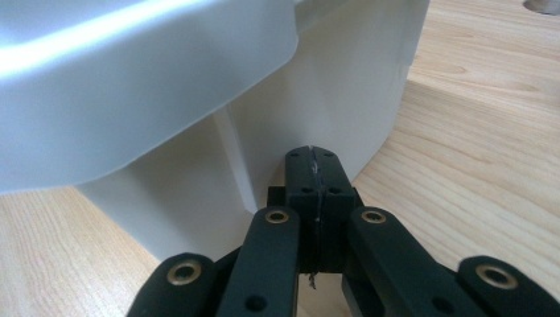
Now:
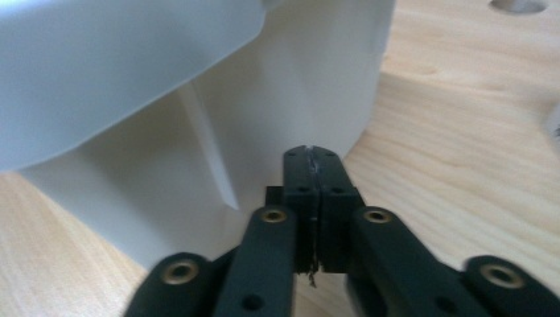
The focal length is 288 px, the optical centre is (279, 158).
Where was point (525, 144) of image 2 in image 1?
[559, 144]
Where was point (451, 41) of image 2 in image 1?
[481, 42]
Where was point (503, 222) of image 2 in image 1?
[537, 217]
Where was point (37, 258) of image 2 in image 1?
[91, 234]
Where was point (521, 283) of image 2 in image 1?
on the gripper
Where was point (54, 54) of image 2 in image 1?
moved
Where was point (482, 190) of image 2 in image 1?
[515, 187]
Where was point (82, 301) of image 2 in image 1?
[134, 274]
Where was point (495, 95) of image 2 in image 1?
[528, 96]
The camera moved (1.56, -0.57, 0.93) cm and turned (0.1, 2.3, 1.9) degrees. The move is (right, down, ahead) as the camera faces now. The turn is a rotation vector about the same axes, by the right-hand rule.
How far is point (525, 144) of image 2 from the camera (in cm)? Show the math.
In image 1: (559, 144)
Lens distortion: small
Corrected for the turn = (559, 144) rotated by (-0.1, -2.3, -1.9) degrees = (537, 136)
Parallax in x = 537 − 525 = 12 px
Pixels from centre = 537 − 279 = 258 px
Depth = (focal length × move right − pixels from centre × move ahead) / parallax = (288 × 1.56 − 258 × 0.93) / 12 = (449.28 − 239.94) / 12 = 209.34 / 12 = 17.4 cm
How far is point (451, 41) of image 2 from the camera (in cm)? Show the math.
In image 1: (481, 42)
Lens distortion: small
Corrected for the turn = (481, 42) rotated by (-0.1, -2.3, -1.9) degrees = (460, 39)
Parallax in x = 460 − 451 = 9 px, too small to triangulate
Depth ≈ 27.0 cm
